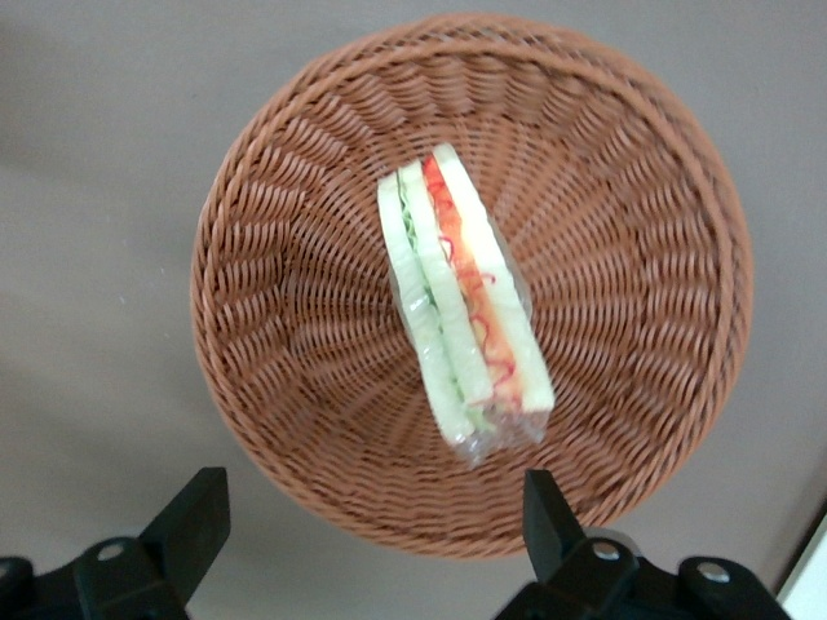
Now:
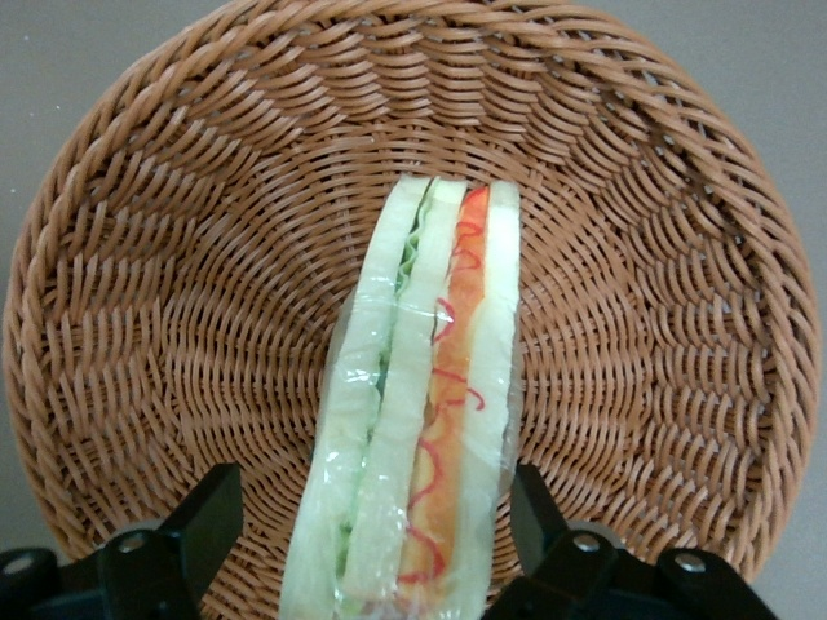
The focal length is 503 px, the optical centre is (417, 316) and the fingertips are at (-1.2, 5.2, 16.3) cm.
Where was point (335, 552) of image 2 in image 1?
[454, 392]
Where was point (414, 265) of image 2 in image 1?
[415, 228]
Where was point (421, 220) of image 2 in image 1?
[405, 199]
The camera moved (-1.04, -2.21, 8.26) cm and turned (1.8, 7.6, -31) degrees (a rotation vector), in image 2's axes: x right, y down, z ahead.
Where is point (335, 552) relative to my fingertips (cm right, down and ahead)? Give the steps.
Match in image 1: (454, 392)
Lens distortion: small
With the camera's turn undone = (454, 392) rotated by (-1.8, -7.6, 31) degrees = (341, 398)
Disparity in y = 398 − 552 = -154 px
Pixels from centre = 398 − 316 = 82 px
Depth = (focal length × move down − pixels from centre × move ahead) / disparity = (503 × (-2.21) − 82 × 8.26) / (-154) = (-1111.63 − 677.32) / (-154) = -1788.95 / (-154) = 11.6 cm
Right of the camera = (x − centre x) × depth / focal length = (335 − 417) × 11.6 / 503 = -1.9 cm
Down from the camera = (y − centre y) × depth / focal length = (552 − 316) × 11.6 / 503 = 5.4 cm
From the fingertips = (right, down, depth) − fingertips = (-1.9, 5.4, 11.6) − (-1.2, 5.2, 16.3) = (-0.7, 0.2, -4.7) cm
Would the fingertips close on that exact spot? maybe
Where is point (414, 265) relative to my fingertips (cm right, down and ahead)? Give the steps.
Match in image 1: (415, 228)
Lens distortion: small
With the camera's turn undone = (415, 228) rotated by (-1.8, -7.6, 31) degrees = (393, 237)
Disparity in y = 237 − 265 = -28 px
Pixels from centre = 237 − 316 = -79 px
Depth = (focal length × move down − pixels from centre × move ahead) / disparity = (503 × (-2.21) − (-79) × 8.26) / (-28) = (-1111.63 − (-652.54)) / (-28) = -459.09 / (-28) = 16.4 cm
Right of the camera = (x − centre x) × depth / focal length = (414 − 417) × 16.4 / 503 = -0.1 cm
Down from the camera = (y − centre y) × depth / focal length = (265 − 316) × 16.4 / 503 = -1.7 cm
From the fingertips = (right, down, depth) − fingertips = (-0.1, -1.7, 16.4) − (-1.2, 5.2, 16.3) = (1.1, -6.9, 0.1) cm
Would the fingertips close on that exact spot? no
